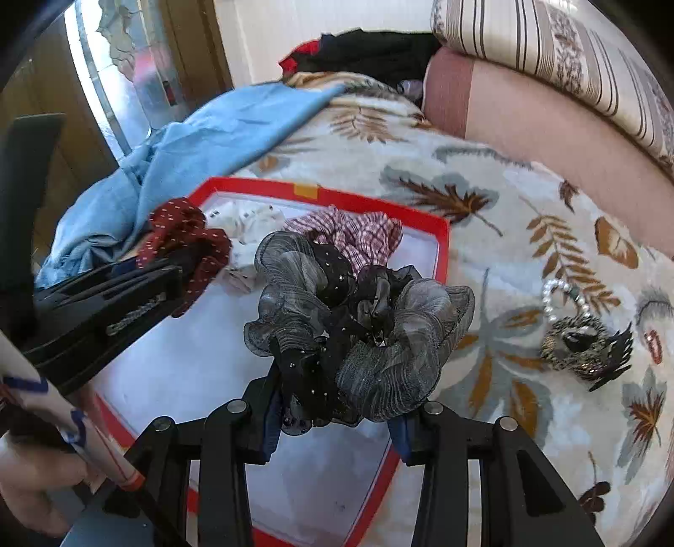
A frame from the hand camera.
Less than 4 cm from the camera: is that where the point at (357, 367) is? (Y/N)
N
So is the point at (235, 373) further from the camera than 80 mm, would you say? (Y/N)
Y
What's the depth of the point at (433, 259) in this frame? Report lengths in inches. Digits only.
8.1
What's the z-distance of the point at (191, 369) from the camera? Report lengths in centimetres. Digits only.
16.3
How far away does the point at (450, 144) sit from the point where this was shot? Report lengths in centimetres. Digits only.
34.3
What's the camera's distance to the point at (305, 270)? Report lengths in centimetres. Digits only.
10.5
